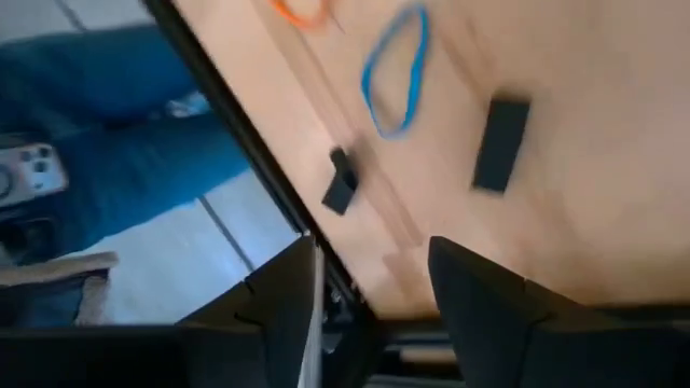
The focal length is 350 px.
**Question:** Which one is less deep in the scene, pixel (205, 248) or pixel (526, 166)?
**Answer:** pixel (526, 166)

**Question:** Report the depth value at the wooden counter located at (583, 216). Answer in meters.
**Answer:** roughly 0.190 m

**Question:** Quick sanity check: the small black block located at (499, 144) more than 0.3 m out from the camera?
**Answer:** no

**Question:** Relative to the camera, is pixel (689, 203) farther off than pixel (472, 217)?
**Answer:** no

**Question:** Which object, pixel (619, 196) or pixel (342, 123), has more distance to the camera?
**Answer:** pixel (342, 123)

**Question:** Using depth, how far is the wooden counter located at (583, 216) from the small black block located at (499, 144)? Answer in meters.
**Answer:** roughly 0.060 m

**Question:** For this image, determine the depth of pixel (424, 208). Answer in meters.
**Answer:** roughly 0.243 m

